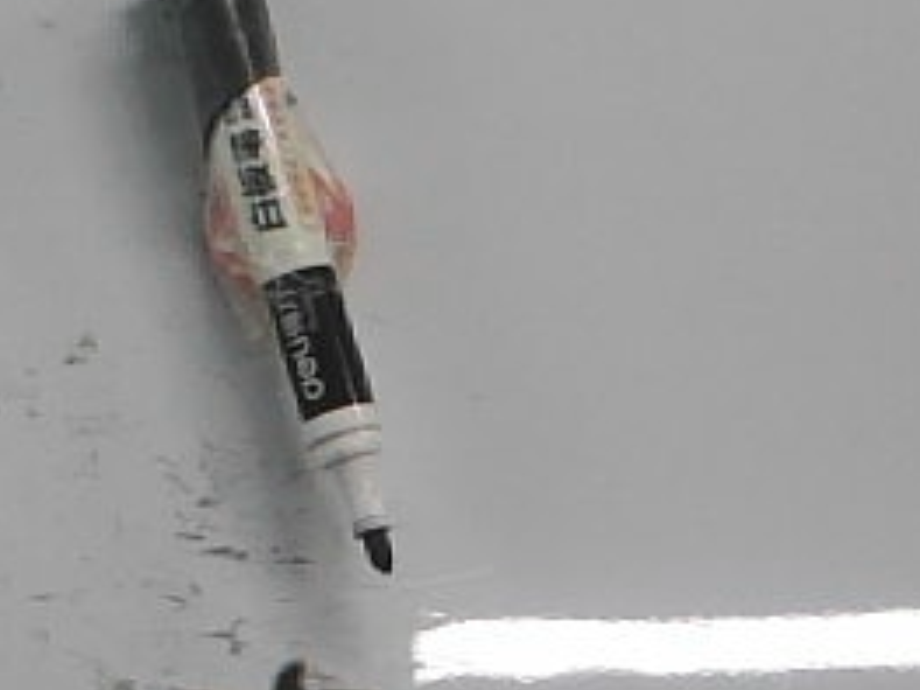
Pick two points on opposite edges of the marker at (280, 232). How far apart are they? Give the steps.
Actual size ≈ 2.8 cm
Edges: (210, 250), (350, 216)
Size in the image = sqrt((350 - 210)^2 + (250 - 216)^2) = 144 px
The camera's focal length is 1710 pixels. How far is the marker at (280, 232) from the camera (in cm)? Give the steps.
Distance = focal length * actual size / size in the image = 1710 * 2.8 / 144 = 33.2 cm
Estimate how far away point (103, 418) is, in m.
0.344
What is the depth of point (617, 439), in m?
0.340
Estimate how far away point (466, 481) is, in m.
0.340
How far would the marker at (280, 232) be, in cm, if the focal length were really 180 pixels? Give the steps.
Distance = focal length * actual size / size in the image = 180 * 2.8 / 144 = 3.5 cm
